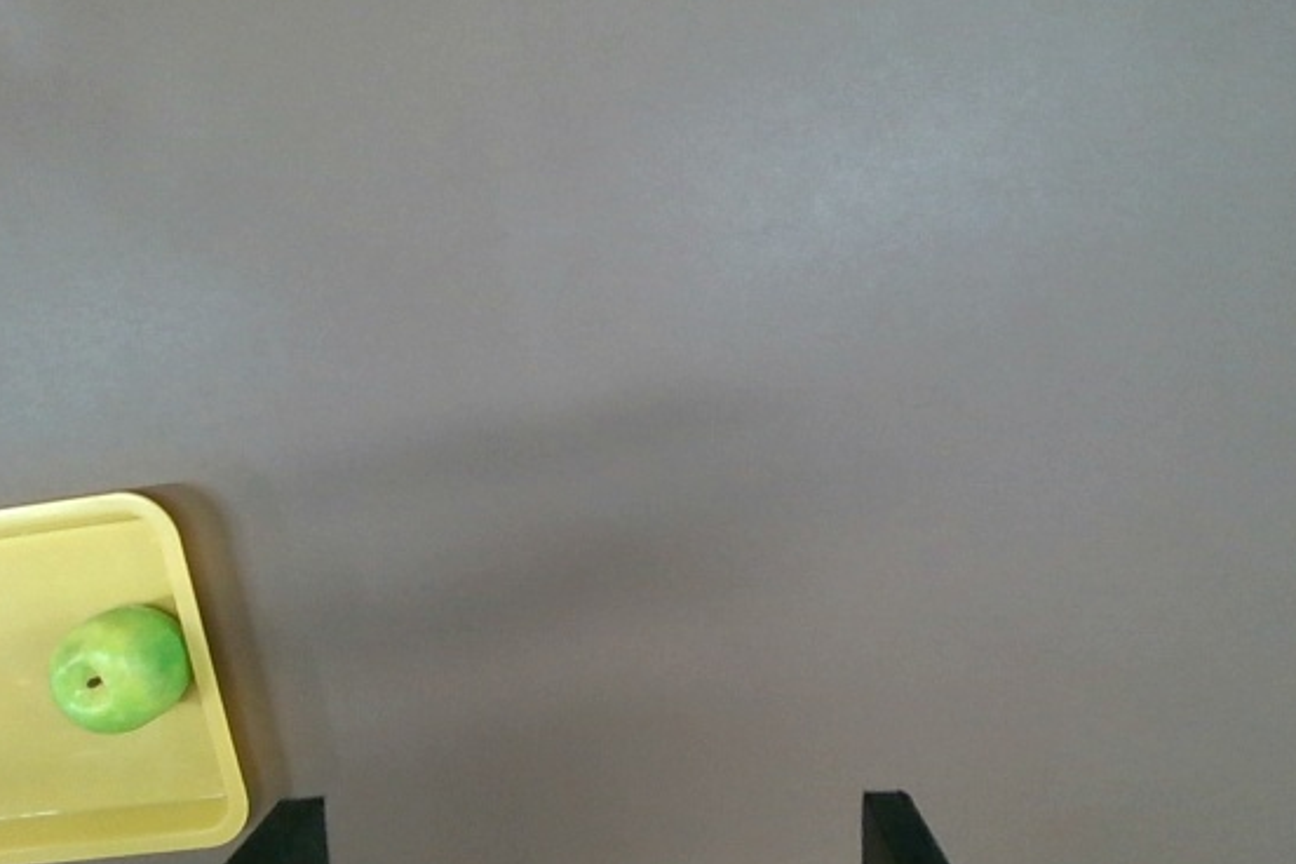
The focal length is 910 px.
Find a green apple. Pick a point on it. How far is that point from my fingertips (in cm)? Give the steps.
Where the fingertips would meet: at (595, 811), depth ≈ 16.4 cm
Green apple: at (120, 670), depth ≈ 57.9 cm
Forward = object depth − fingertip depth = 57.9 − 16.4 = 41.5 cm
Right of the fingertips ≈ -33.3 cm
Down from the fingertips ≈ 6.2 cm
Total distance = √(forward² + right² + down²) = √(41.5² + (-33.3)² + 6.2²) = 53.6 cm
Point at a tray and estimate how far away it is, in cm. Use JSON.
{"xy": [5, 783], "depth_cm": 67.8}
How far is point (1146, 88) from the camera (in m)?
0.525
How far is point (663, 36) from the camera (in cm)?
54.1
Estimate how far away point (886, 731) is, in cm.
62.0
